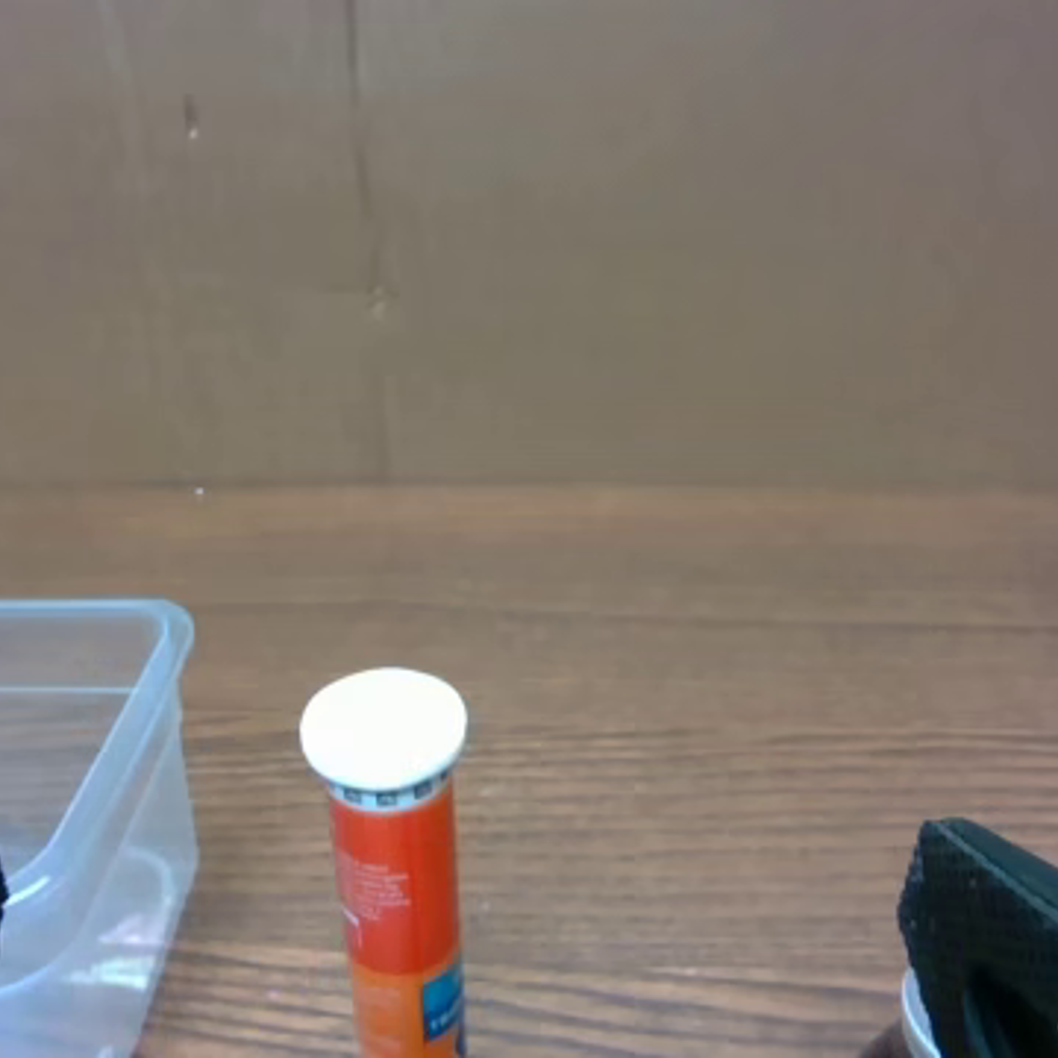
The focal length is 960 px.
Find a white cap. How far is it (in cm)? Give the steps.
Position in the image: (383, 721)
Endpoints: (301, 728), (465, 728)
Size in the image = 465 - 301 = 164 px
Actual size ≈ 3.4 cm
Depth = focal length × actual size / size in the image = 960 × 3.4 / 164 = 19.9 cm
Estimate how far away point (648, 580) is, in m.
0.51
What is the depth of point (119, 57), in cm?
54.0
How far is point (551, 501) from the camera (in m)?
0.61
